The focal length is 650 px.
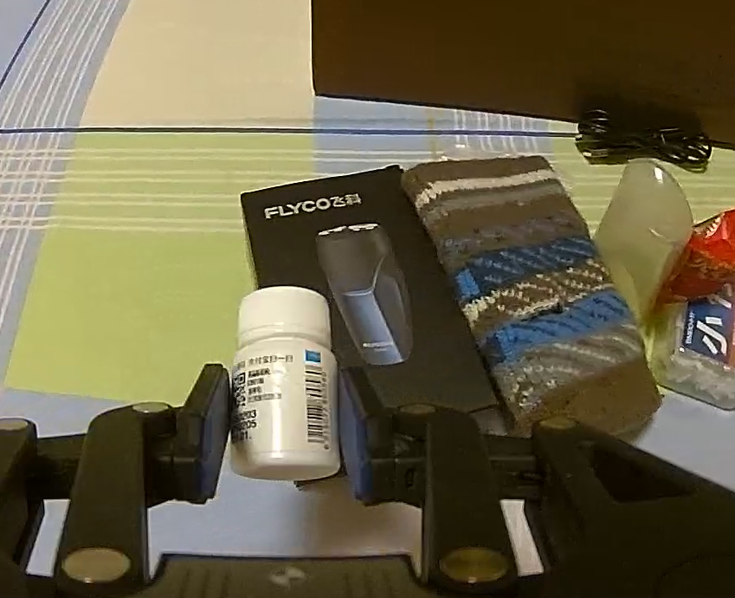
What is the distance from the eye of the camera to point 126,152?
0.35 m

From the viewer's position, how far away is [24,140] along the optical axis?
35.1 centimetres

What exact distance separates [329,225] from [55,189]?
0.17 m

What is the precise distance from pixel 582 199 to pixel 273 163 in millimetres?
181

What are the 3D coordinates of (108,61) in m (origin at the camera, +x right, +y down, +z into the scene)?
(-0.175, -0.160, 0.391)

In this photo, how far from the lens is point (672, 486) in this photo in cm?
8.1

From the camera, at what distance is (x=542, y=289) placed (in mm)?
257

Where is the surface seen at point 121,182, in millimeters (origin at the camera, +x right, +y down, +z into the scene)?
(-139, -65, 341)

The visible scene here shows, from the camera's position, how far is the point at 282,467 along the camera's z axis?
0.431 feet

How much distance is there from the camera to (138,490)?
0.253ft

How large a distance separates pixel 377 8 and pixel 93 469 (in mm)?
306

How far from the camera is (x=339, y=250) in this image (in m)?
0.27

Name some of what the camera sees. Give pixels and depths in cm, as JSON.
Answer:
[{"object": "white pill bottle", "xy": [284, 382], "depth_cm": 13.8}]

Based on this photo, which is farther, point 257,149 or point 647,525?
point 257,149

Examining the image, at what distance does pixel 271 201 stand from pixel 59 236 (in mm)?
128

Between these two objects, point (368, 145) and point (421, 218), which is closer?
point (421, 218)

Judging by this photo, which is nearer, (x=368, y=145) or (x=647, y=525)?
(x=647, y=525)

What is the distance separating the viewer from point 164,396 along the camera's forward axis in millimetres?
279
